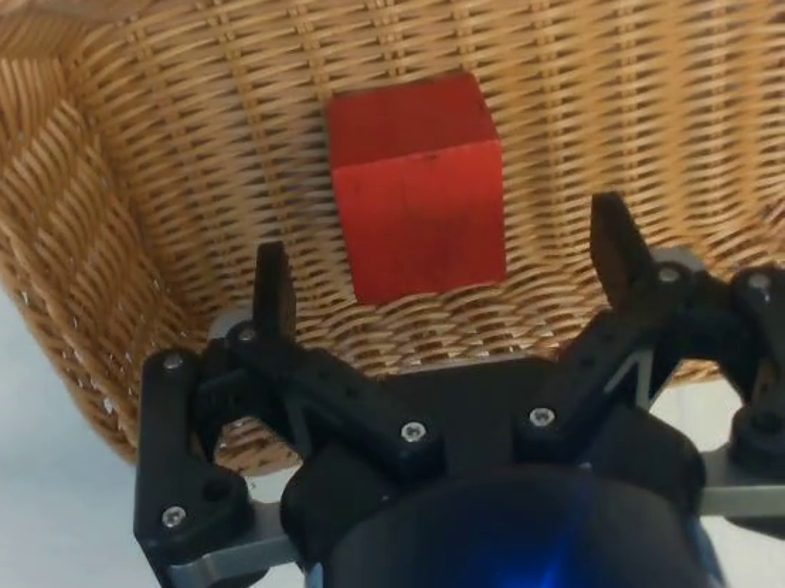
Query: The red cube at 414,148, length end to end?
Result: roughly 2.7 inches
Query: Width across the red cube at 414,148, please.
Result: roughly 1.9 inches
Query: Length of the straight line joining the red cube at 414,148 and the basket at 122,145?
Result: roughly 4.2 inches
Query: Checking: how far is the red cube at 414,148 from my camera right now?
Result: roughly 9.8 inches
